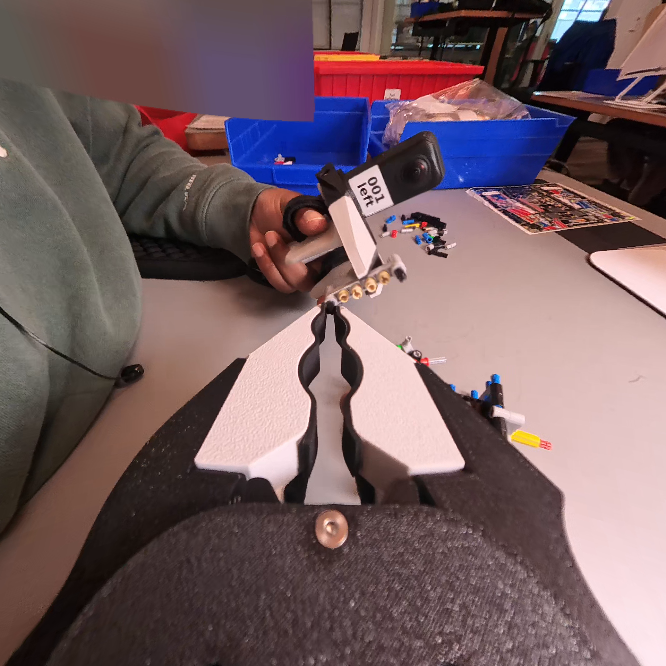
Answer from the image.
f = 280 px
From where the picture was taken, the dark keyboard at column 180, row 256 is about 308 mm away.
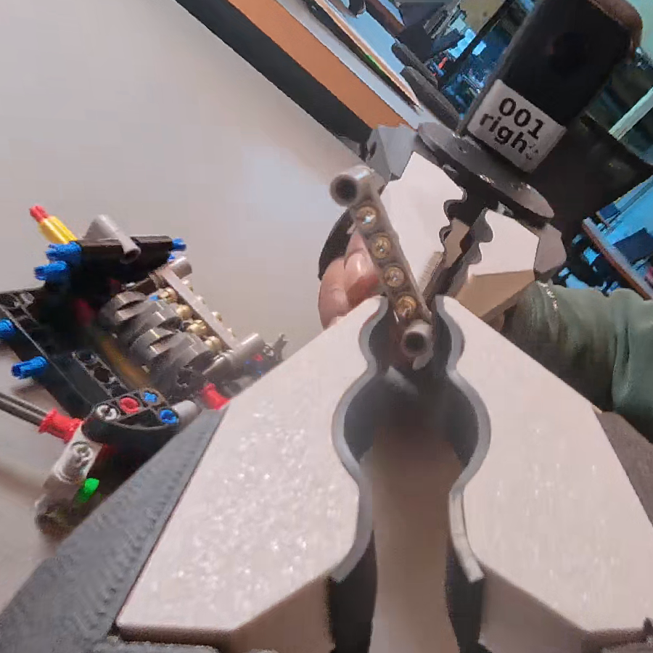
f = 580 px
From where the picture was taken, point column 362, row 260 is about 214 mm away.
